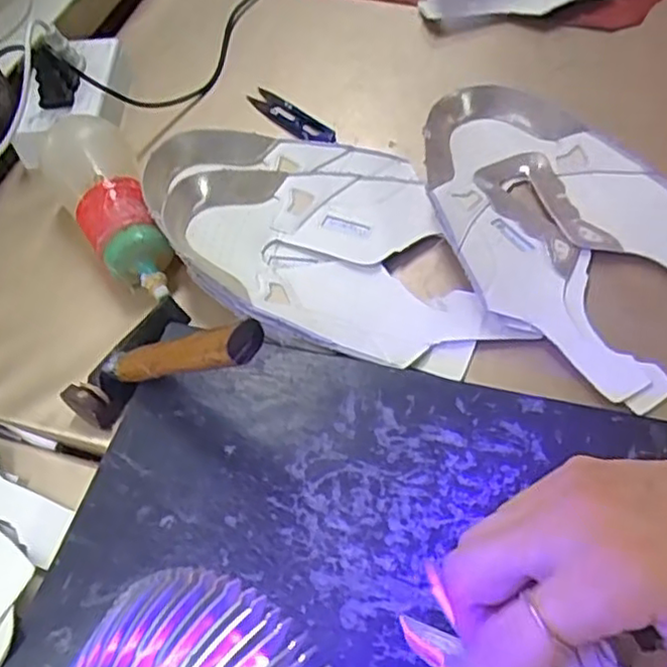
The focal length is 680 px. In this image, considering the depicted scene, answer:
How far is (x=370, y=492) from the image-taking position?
0.366 meters

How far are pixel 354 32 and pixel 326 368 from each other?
355 mm

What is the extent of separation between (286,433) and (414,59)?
1.279 ft

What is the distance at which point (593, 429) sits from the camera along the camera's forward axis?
1.238ft

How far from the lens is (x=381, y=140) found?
549mm

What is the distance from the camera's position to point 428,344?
0.434m

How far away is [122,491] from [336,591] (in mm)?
129

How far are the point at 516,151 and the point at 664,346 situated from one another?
18.1cm

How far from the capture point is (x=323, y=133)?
543mm

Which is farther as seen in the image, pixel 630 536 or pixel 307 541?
pixel 307 541

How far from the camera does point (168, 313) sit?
0.443 metres

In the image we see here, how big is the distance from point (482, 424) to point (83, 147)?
13.11 inches

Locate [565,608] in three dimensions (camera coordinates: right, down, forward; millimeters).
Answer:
(65, 77, 192)

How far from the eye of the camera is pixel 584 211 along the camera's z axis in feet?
1.560

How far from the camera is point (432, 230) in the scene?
47.1 cm

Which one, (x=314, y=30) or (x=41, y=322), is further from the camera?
(x=314, y=30)

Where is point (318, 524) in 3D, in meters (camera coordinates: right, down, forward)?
(-0.008, 0.100, 0.359)

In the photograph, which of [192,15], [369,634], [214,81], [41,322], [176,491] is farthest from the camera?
[192,15]

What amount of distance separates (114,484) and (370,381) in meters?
0.155

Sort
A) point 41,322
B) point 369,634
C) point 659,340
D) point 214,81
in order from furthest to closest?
point 214,81
point 41,322
point 659,340
point 369,634

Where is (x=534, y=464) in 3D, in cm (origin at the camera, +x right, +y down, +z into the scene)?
(10.8, 7.1, 36.9)

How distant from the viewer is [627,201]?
0.483m

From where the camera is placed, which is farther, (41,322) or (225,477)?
(41,322)
